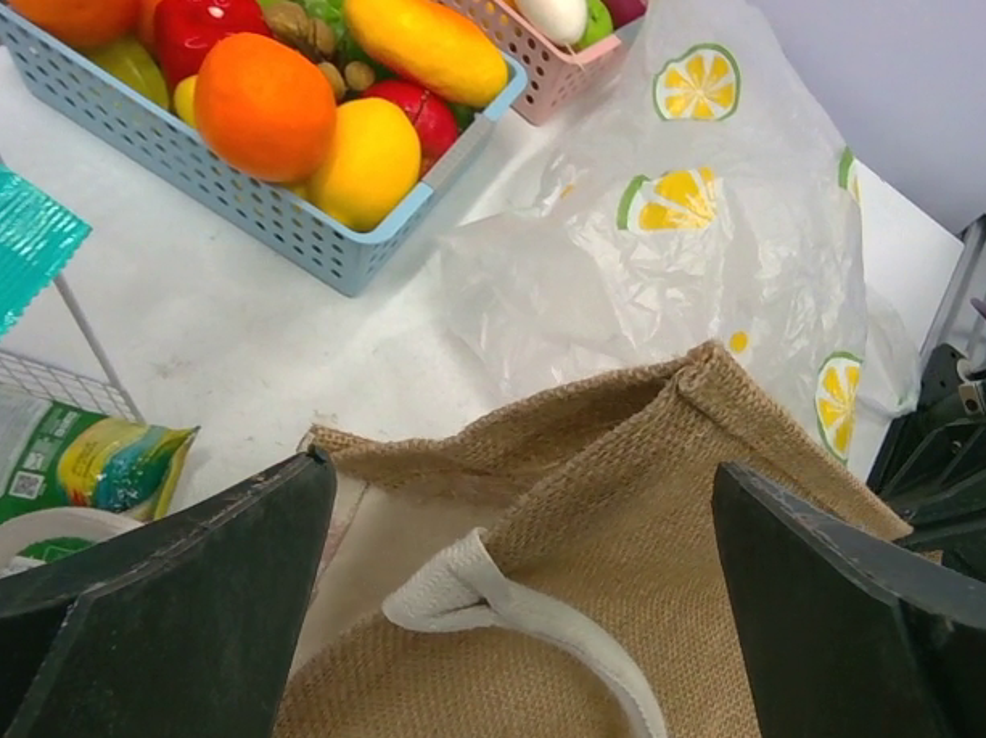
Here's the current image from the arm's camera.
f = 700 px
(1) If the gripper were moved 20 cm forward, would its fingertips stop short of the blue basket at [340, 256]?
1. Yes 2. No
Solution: 1.
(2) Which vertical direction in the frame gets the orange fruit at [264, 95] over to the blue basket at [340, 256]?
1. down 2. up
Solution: 1.
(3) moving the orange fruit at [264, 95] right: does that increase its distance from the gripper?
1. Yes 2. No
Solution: 2.
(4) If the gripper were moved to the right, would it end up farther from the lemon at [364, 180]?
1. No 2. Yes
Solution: 2.
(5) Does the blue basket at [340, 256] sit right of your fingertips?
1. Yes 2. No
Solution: 2.
